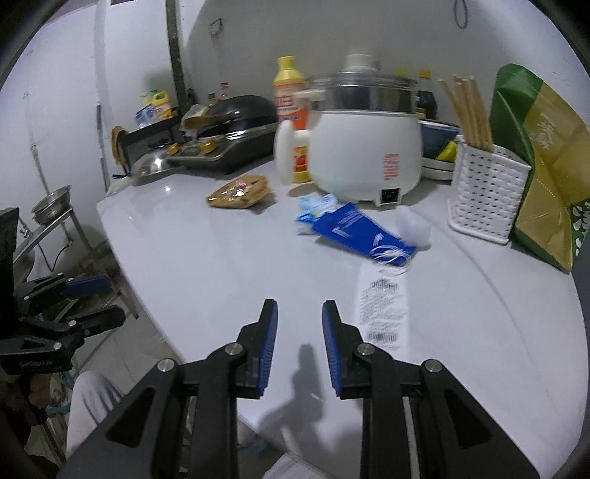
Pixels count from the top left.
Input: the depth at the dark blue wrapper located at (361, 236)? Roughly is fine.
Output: 0.25 metres.
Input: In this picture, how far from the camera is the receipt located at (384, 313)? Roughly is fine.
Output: 0.17 metres.
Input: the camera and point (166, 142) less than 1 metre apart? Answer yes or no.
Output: Yes.
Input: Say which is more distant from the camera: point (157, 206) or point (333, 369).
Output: Point (157, 206).
